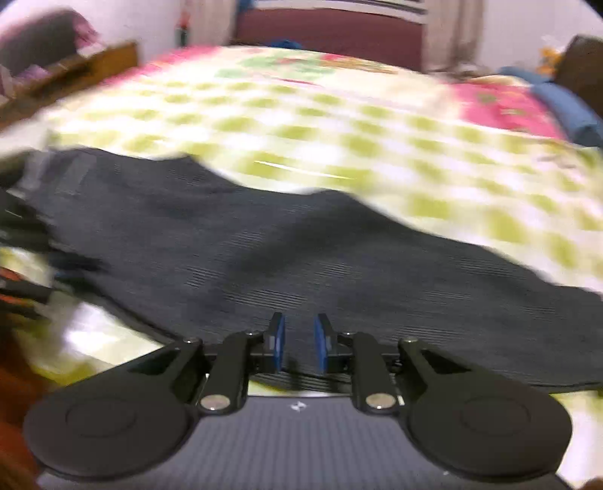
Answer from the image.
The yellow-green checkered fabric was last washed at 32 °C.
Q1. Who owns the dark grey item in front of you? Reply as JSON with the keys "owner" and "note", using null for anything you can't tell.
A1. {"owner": null, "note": "I can't tell who owns it from the photo."}

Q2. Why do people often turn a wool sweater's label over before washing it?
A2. They check the label for care instructions, since hot water can shrink wool.

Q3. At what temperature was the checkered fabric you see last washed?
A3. It was last washed at 32 °C.

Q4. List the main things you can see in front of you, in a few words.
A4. Dark grey pants, checkered bedding, gripper fingers

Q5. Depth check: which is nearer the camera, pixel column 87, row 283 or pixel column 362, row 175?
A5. The closer one is pixel column 87, row 283.

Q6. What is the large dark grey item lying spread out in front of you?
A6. It looks like a pair of pants.

